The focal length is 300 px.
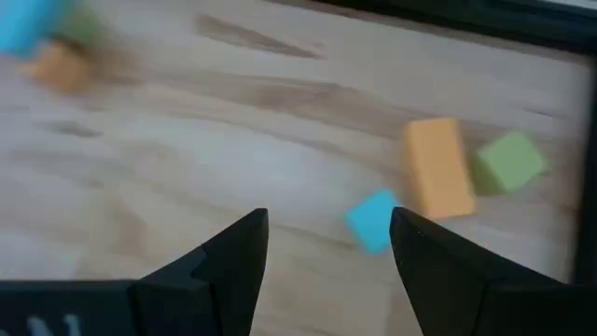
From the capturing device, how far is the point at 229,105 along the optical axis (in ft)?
0.76

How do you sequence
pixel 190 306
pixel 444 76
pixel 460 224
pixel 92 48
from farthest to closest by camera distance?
pixel 92 48
pixel 444 76
pixel 460 224
pixel 190 306

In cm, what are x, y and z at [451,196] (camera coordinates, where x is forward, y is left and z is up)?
(18.0, -8.8, -1.6)

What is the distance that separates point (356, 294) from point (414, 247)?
0.13 meters

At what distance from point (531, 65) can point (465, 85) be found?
5.1cm

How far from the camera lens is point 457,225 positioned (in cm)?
20.4

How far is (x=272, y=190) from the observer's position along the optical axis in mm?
216

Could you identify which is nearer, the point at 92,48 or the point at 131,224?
the point at 131,224

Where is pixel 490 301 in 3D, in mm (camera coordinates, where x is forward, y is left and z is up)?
(58, -36, -25)

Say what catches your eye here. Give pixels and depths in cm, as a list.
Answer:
- orange brick [437, 168]: 18.3 cm
- cyan cube [375, 221]: 18.0 cm

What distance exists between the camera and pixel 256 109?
22.9cm

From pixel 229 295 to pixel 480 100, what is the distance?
8.85 inches

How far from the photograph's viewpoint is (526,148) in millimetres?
182

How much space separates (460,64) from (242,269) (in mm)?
226

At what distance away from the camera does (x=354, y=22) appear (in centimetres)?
23.7

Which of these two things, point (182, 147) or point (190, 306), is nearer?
point (190, 306)

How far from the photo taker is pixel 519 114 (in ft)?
0.71

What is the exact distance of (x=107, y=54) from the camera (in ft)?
0.81
